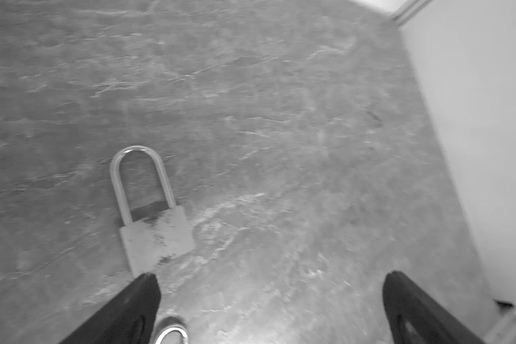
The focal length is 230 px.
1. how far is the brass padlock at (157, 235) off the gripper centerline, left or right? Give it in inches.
left 4.0
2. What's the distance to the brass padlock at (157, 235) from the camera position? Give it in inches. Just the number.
8.5
